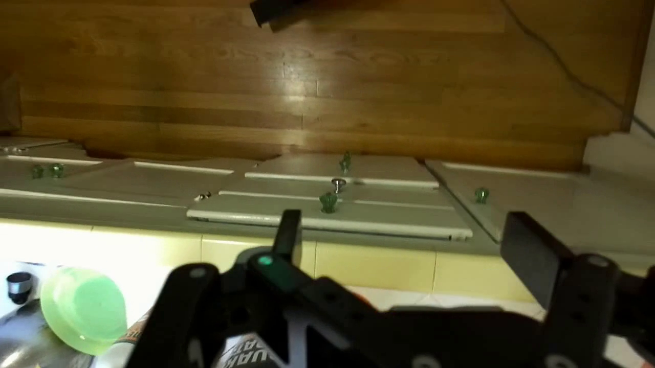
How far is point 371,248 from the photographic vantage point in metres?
0.488

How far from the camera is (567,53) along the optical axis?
122.9cm

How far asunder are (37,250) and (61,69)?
1.094m

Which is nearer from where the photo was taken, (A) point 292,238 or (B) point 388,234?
(A) point 292,238

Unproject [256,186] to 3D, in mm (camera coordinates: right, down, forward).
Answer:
(-162, 2, 825)

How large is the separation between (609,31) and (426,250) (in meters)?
1.201

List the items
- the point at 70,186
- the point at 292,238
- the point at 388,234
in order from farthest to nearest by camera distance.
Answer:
the point at 70,186 → the point at 388,234 → the point at 292,238

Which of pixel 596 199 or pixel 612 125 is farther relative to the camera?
pixel 612 125

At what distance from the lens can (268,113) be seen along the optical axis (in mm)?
1341

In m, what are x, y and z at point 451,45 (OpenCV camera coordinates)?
(0.401, -0.465, 1.249)

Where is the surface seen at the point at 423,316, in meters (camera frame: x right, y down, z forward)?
(0.024, 0.033, 0.095)

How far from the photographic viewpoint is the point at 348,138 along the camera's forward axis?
52.77 inches

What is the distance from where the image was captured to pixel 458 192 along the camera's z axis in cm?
88.5

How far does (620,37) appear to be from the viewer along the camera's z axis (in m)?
1.205

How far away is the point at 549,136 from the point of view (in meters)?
1.296

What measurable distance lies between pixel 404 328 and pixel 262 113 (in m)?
1.321

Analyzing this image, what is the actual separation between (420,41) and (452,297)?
1000mm

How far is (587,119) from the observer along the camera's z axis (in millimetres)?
1271

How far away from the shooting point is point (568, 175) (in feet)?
4.085

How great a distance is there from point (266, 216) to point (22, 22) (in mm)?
1399

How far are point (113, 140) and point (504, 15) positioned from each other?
144.3 cm

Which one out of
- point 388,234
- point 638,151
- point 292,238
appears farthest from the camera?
point 638,151

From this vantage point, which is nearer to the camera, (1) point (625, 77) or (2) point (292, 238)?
(2) point (292, 238)
